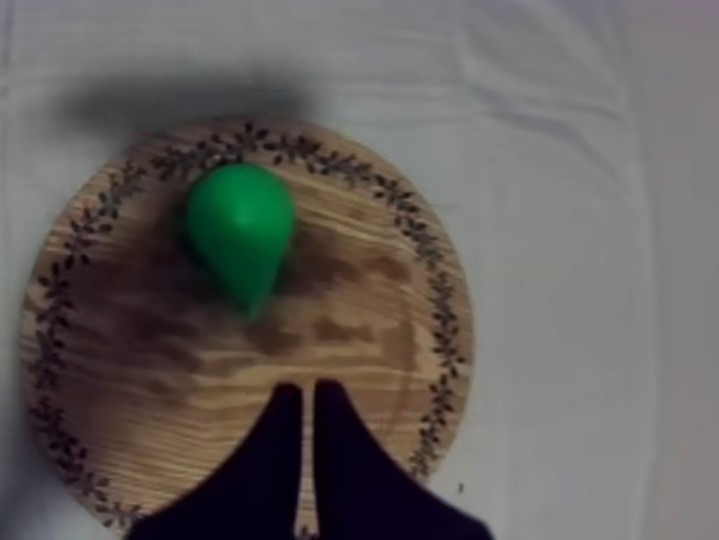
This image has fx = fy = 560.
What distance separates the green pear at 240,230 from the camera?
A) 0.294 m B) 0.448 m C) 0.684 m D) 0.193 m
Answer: A
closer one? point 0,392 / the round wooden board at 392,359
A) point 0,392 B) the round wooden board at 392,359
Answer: A
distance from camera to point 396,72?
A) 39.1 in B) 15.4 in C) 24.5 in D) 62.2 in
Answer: B
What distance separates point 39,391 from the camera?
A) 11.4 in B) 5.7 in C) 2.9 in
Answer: A
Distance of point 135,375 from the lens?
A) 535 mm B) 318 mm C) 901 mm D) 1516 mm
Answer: B
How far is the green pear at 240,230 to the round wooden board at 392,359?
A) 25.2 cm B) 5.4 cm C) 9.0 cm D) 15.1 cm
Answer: D
